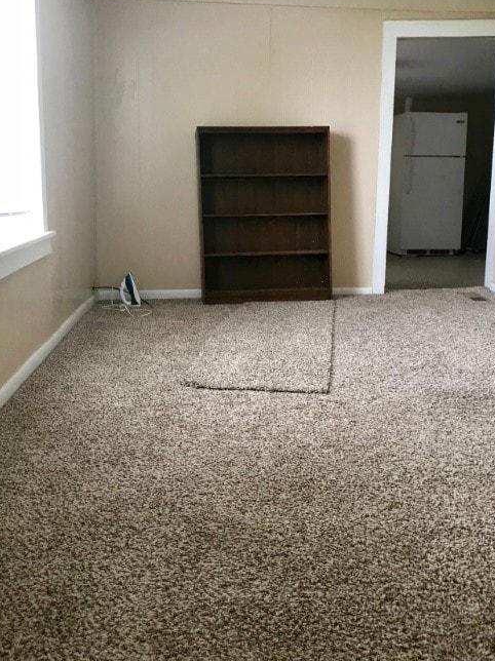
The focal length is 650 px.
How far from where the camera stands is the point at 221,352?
10.4 ft

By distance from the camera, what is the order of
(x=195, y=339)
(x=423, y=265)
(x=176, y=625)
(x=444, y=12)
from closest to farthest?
(x=176, y=625)
(x=195, y=339)
(x=444, y=12)
(x=423, y=265)

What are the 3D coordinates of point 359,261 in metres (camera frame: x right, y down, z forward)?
(0.87, -0.54, 4.98)

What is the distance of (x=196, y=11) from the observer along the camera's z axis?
4496 mm

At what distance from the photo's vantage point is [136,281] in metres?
4.86

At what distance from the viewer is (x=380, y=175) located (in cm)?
482

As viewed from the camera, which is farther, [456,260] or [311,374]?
[456,260]

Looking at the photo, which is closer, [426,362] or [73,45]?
[426,362]

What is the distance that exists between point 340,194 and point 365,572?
3.81m

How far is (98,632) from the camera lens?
122cm

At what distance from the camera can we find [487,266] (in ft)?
16.7

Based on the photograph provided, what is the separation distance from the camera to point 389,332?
3.60m

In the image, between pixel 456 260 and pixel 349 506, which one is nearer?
pixel 349 506

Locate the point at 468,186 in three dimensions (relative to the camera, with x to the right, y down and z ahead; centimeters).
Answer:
(313, -204, 899)

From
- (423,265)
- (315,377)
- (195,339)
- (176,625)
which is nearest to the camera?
(176,625)

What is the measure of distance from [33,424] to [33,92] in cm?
161

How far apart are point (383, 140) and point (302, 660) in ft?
13.9

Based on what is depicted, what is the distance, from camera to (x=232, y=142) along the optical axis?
471cm

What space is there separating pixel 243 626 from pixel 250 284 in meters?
3.69

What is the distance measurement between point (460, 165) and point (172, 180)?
455 centimetres

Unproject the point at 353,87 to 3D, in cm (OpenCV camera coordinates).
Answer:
(79, -180, 470)

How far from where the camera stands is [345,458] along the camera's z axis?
1.96m

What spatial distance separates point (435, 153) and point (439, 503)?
22.5ft
